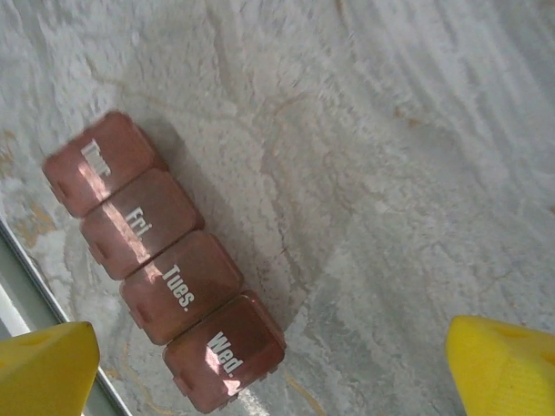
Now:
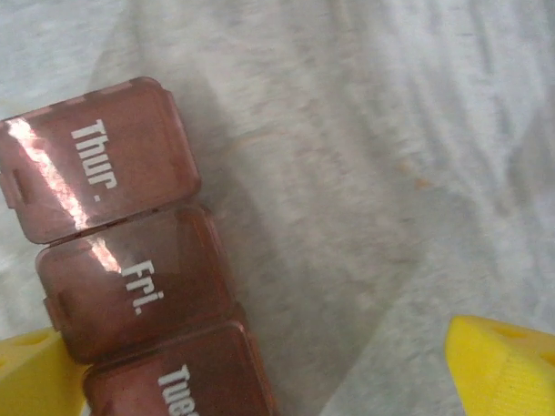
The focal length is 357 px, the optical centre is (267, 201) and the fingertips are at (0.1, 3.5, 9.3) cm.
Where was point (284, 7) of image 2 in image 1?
[309, 20]
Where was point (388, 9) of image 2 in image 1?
[377, 12]
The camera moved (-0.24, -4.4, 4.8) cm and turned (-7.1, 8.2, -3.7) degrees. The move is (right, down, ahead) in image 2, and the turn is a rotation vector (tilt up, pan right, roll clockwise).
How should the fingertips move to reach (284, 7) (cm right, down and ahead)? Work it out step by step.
Match in image 1: (309, 20)
Lens distortion: small
Corrected for the turn = (309, 20) rotated by (7.1, -8.2, 3.7) degrees = (273, -36)
Disparity in y = -36 - 7 = -43 px
Pixels from centre = -36 - 201 = -237 px
Depth = (focal length * move down - pixels from centre * move ahead) / disparity = (357 * (-4.4) - (-237) * 4.8) / (-43) = (-1570.8 - (-1137.6)) / (-43) = -433.2 / (-43) = 10.1 cm
Right of the camera = (x - centre x) * depth / focal length = (284 - 267) * 10.1 / 357 = 0.5 cm
Down from the camera = (y - centre y) * depth / focal length = (7 - 201) * 10.1 / 357 = -5.5 cm
From the fingertips = (right, down, depth) - fingertips = (0.5, -5.5, 10.1) - (0.1, 3.5, 9.3) = (0.4, -9.0, 0.8) cm
Would closing now pinch that exact spot? no
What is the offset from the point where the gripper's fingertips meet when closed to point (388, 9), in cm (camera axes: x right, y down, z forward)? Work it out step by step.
Match in image 1: (377, 12)
Lens distortion: small
Corrected for the turn = (377, 12) rotated by (7.1, -8.2, 3.7) degrees = (343, -34)
Disparity in x = 343 - 388 = -45 px
Pixels from centre = 343 - 267 = 76 px
Depth = (focal length * move right - pixels from centre * move ahead) / disparity = (357 * (-0.24) - 76 * 4.8) / (-45) = (-85.68 - 364.8) / (-45) = -450.48 / (-45) = 10.0 cm
Right of the camera = (x - centre x) * depth / focal length = (388 - 267) * 10.0 / 357 = 3.4 cm
Down from the camera = (y - centre y) * depth / focal length = (9 - 201) * 10.0 / 357 = -5.4 cm
From the fingertips = (right, down, depth) - fingertips = (3.4, -5.4, 10.0) - (0.1, 3.5, 9.3) = (3.3, -8.9, 0.7) cm
Would closing now pinch that exact spot? no
